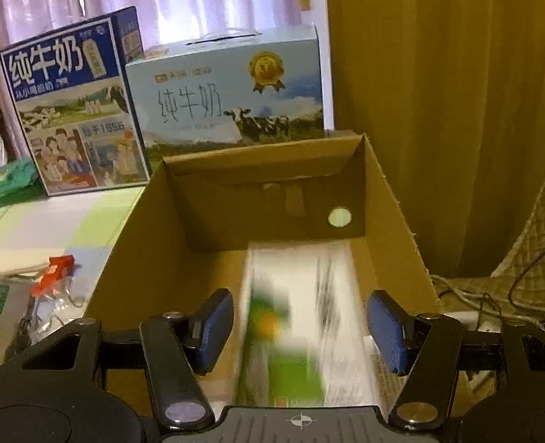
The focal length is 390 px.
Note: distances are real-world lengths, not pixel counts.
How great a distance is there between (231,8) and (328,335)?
1.29 meters

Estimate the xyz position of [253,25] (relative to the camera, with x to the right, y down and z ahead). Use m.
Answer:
(-0.075, -0.697, 1.295)

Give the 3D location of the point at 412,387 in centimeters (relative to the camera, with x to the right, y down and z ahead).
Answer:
(2.5, 3.1, 6.5)

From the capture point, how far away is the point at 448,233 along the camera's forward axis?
2.779 ft

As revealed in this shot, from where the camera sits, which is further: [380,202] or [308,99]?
[308,99]

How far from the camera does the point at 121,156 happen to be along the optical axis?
0.59 metres

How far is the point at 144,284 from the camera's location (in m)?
0.32

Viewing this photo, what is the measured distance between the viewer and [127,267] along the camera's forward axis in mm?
295

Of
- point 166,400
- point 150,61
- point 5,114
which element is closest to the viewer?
point 166,400

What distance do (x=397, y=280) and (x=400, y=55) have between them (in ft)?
1.55

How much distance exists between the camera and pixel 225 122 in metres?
0.55

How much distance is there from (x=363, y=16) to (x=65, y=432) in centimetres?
66.9

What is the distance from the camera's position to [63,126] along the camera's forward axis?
0.56 m

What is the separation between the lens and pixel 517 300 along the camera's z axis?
698 mm

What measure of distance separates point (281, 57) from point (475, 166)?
1.610 ft

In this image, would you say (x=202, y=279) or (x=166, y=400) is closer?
(x=166, y=400)

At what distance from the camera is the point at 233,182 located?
407 mm
